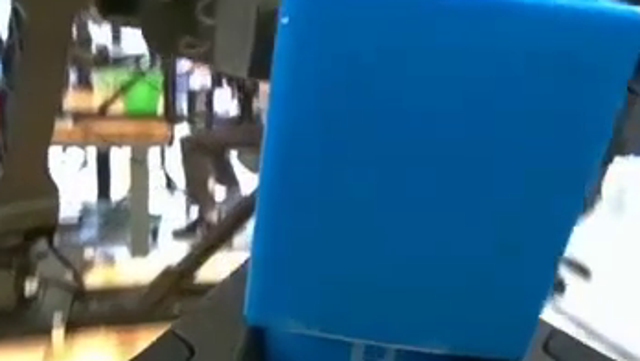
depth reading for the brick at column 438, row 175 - 5.7 centimeters.
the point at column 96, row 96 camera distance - 165.2 centimeters.
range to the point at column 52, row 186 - 54.0 centimeters.
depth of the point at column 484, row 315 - 6.4 centimeters.
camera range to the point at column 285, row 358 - 7.4 centimeters.
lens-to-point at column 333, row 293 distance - 6.4 centimeters.
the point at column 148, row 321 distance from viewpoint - 61.0 centimeters.
